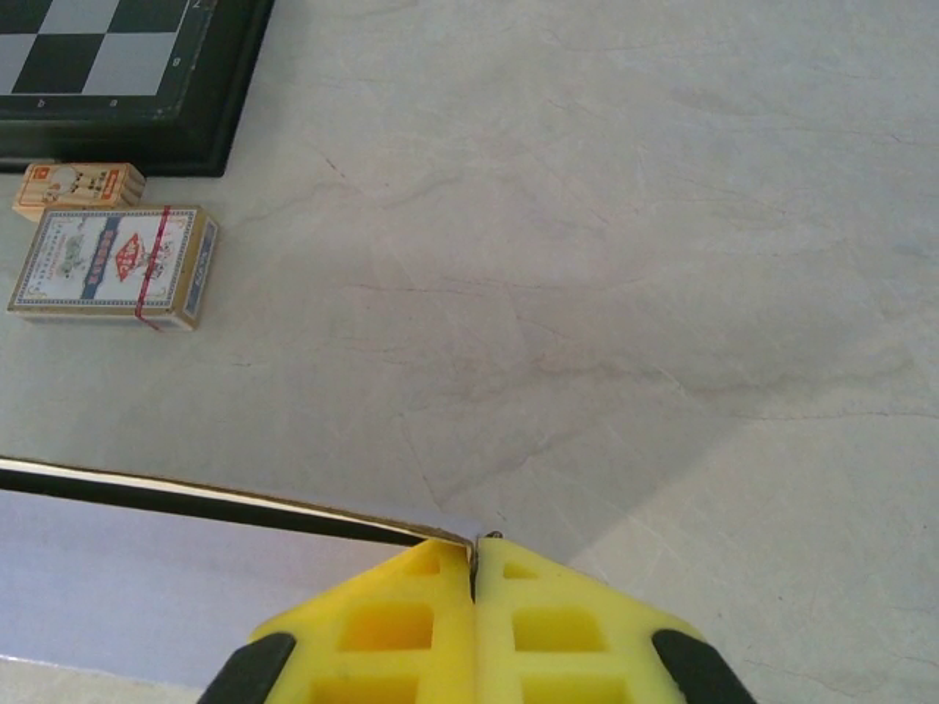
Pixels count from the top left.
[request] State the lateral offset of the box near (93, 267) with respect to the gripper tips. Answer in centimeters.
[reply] 17.9 left
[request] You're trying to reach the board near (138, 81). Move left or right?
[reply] left
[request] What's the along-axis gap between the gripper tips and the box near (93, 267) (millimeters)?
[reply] 194
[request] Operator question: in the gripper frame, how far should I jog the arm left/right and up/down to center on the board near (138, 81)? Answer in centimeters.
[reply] 16.3 left; 6.9 up
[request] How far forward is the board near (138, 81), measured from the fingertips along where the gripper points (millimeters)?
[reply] 244
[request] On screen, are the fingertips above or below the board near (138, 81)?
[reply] below
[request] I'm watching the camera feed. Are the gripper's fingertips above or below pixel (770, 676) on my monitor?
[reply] above
